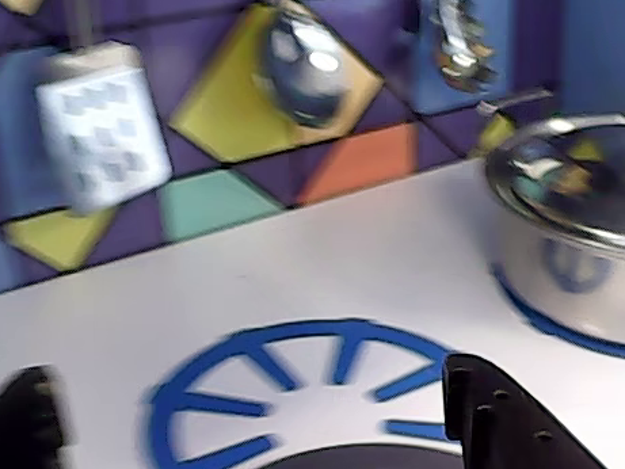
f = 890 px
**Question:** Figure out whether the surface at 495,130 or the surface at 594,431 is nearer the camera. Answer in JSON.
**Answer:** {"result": "surface at 594,431"}

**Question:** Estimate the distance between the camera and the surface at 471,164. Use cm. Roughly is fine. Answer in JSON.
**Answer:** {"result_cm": 46}

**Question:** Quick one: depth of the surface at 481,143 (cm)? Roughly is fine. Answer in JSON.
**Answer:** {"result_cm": 46}

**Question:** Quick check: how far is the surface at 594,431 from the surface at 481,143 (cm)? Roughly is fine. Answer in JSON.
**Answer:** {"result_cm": 22}

